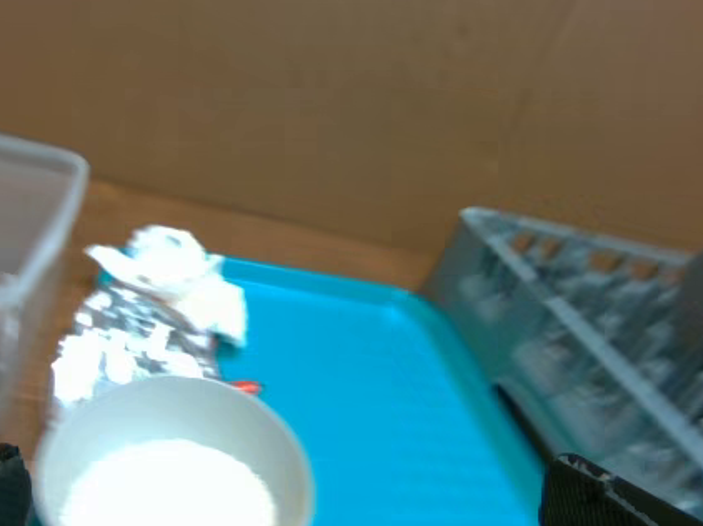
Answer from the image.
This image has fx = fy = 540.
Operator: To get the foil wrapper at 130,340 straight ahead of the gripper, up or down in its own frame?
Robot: down
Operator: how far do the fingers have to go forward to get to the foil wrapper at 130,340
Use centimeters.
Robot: 19.6 centimeters
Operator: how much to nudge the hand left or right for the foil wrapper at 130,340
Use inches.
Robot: 3.6 inches to the left
